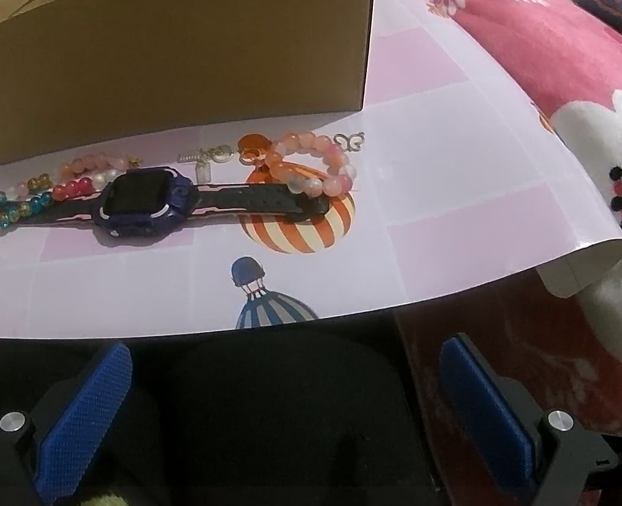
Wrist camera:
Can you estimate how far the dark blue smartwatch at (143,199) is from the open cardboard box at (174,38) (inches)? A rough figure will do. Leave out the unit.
4

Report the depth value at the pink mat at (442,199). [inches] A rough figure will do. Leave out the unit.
8

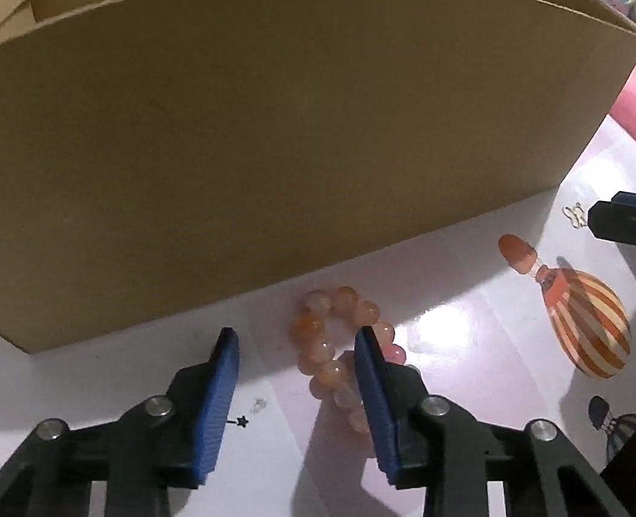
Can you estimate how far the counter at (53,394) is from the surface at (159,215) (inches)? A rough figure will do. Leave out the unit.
3

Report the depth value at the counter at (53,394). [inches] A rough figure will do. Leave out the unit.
4

